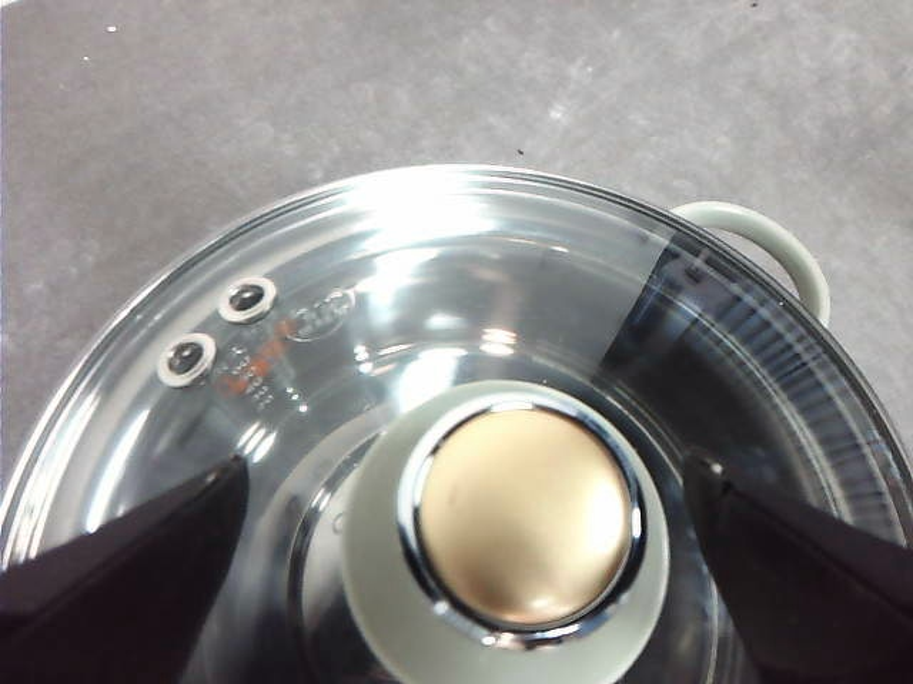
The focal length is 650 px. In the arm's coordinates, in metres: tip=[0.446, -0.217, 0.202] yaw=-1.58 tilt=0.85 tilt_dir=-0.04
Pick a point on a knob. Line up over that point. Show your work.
Knob: at (524, 516)
Going straight down, the gripper lands at: (466, 473)
Error right in the image ≈ 0.010 m
Error up in the image ≈ -0.011 m
Image right, in the arm's axes = (cos(yaw), sin(yaw)) = (cos(-1.58), sin(-1.58)) = (-0.009, -1.000)
Image up, in the arm's axes = (-sin(yaw), cos(yaw)) = (1.000, -0.009)
Move = error right · image right + error up · image up = 0.010 · (-0.009, -1.000) + (-0.011) · (1.000, -0.009) = (-0.011, -0.010) m
New position = tip + move = (0.446, -0.217) + (-0.011, -0.010) = (0.435, -0.227) m
Length of the move = √((-0.011)² + (-0.010)²) = 0.015 m
Lined up before the move (within 0.02 m)? 0.015 < 0.02, so yes
